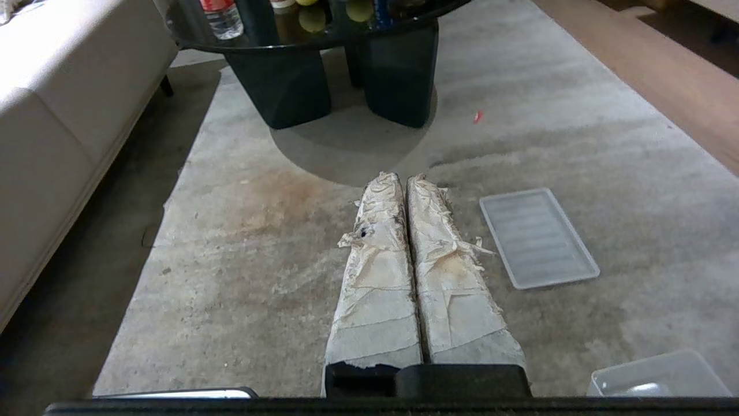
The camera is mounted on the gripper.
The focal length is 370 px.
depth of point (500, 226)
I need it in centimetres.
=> 91.1 centimetres, roughly.
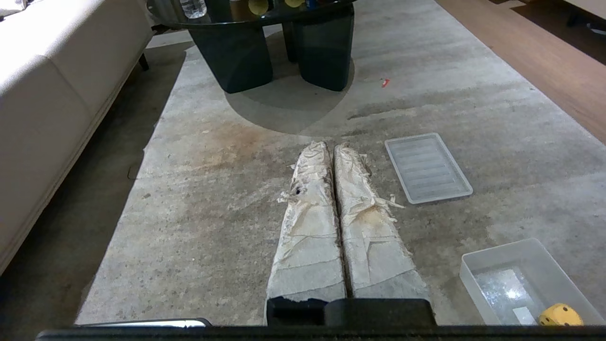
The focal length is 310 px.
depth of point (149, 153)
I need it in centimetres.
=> 120.8 centimetres, roughly.
